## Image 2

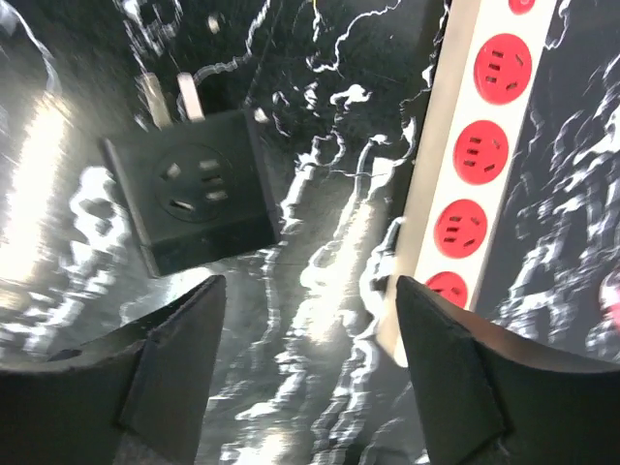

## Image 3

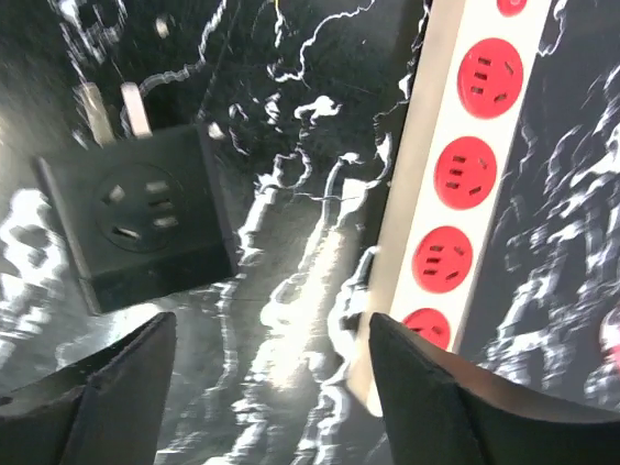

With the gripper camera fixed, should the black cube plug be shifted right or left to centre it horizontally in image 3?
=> Right.
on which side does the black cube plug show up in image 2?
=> Left.
